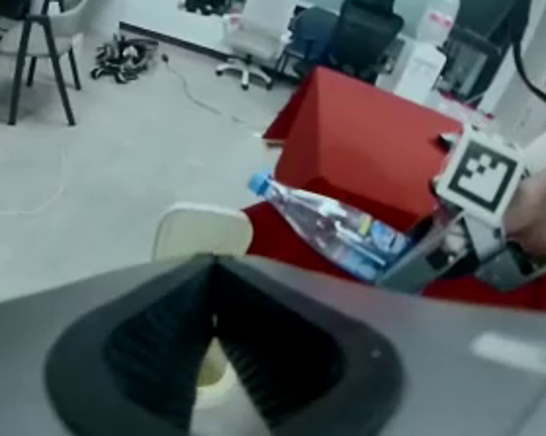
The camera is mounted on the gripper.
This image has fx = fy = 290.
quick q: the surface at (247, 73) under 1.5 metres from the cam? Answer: No.
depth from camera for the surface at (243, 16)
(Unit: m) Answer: 2.25 metres.
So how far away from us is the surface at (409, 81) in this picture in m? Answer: 2.42 metres.
